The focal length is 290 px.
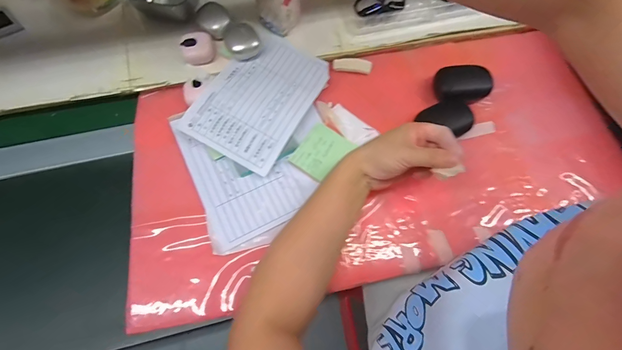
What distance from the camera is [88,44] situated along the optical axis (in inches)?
18.47

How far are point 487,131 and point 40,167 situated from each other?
661 mm

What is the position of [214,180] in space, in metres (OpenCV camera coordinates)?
(-0.133, 0.008, 0.402)

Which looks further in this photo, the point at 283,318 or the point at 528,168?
the point at 528,168

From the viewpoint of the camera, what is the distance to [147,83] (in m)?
0.448

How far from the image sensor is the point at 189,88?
43.2 centimetres

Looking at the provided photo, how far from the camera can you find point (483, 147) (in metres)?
0.438

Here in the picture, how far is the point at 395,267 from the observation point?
1.216ft

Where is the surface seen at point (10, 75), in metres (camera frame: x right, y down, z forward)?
(-0.460, -0.153, 0.447)

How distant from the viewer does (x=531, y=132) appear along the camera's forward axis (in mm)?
443

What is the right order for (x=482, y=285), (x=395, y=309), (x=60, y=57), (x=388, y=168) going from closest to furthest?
(x=482, y=285)
(x=395, y=309)
(x=388, y=168)
(x=60, y=57)

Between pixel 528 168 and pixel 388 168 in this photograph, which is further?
pixel 528 168

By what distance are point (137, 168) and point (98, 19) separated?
26.7 centimetres

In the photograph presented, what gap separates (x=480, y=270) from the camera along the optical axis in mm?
244

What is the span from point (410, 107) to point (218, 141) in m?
0.305

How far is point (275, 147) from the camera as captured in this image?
405mm

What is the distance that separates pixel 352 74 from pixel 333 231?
265mm

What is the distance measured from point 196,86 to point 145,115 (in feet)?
0.303

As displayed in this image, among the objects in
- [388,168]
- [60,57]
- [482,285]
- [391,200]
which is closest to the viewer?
[482,285]

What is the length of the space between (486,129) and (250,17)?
1.353 ft

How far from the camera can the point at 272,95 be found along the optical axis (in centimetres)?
42.7

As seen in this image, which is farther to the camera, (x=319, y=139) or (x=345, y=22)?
(x=345, y=22)

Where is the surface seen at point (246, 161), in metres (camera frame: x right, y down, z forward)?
(-0.088, -0.018, 0.397)
